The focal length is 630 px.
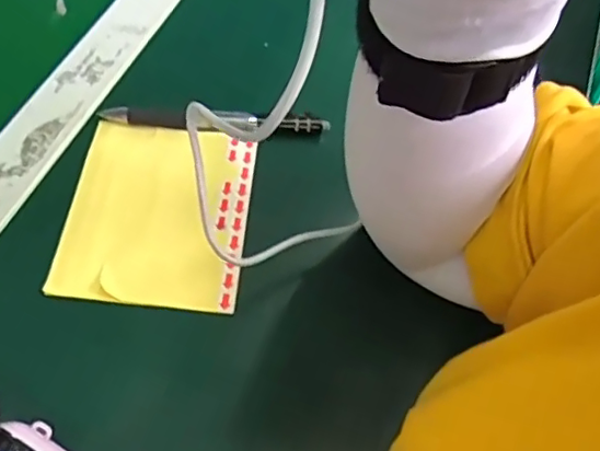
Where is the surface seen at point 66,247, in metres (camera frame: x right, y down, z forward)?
(-0.127, 0.012, 0.344)

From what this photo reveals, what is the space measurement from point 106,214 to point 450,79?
0.751 ft

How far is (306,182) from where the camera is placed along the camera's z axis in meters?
0.417

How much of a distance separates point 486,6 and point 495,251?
13.3 centimetres

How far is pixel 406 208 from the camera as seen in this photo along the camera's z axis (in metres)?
0.297

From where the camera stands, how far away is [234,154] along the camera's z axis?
1.271 ft

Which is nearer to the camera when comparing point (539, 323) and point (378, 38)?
point (378, 38)

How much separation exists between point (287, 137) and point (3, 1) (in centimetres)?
44.2

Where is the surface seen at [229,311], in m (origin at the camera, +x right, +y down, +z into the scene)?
(-0.038, 0.046, 0.337)

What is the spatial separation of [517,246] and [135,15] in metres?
0.317

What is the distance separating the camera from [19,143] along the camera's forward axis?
1.255 ft

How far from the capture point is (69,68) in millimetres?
419

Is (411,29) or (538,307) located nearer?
(411,29)

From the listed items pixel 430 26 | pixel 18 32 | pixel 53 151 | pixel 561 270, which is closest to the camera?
pixel 430 26

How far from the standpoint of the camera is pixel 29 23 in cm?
68.3

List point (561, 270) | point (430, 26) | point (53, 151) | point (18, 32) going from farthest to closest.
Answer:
point (18, 32) → point (53, 151) → point (561, 270) → point (430, 26)

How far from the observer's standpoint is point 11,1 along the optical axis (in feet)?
2.189

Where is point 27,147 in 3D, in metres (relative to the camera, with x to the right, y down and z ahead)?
(-0.165, -0.047, 0.382)

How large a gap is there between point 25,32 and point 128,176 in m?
0.411

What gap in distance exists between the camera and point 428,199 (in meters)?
0.290

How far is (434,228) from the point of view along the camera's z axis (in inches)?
11.72

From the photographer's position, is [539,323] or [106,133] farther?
[106,133]

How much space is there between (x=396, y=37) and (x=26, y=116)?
0.276 metres
